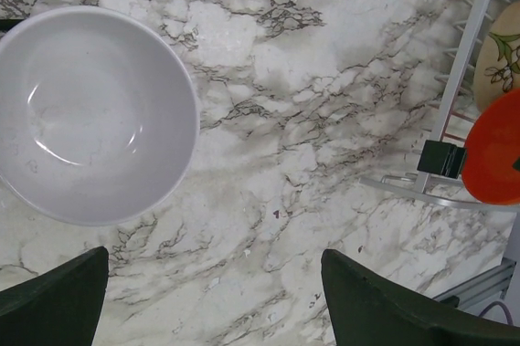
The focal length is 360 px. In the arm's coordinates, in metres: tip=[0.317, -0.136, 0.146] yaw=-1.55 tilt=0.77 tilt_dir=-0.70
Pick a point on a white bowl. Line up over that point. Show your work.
White bowl: at (88, 116)
Spot straight below the gripper: (148, 208)
Offset right in the image ≈ -0.019 m
Offset up in the image ≈ 0.051 m
Image right, in the arm's axes = (cos(yaw), sin(yaw)) = (cos(-1.55), sin(-1.55)) = (0.021, -1.000)
Image up, in the arm's axes = (-sin(yaw), cos(yaw)) = (1.000, 0.021)
Move = offset right × image right + offset up × image up = -0.019 × (0.021, -1.000) + 0.051 × (1.000, 0.021) = (0.051, 0.020) m
Target = tip + move = (0.317, -0.136) + (0.051, 0.020) = (0.368, -0.116) m
Length of the move = √(0.051² + 0.020²) = 0.055 m
Lined up already (within 0.02 m)? 0.055 ≥ 0.02, so no
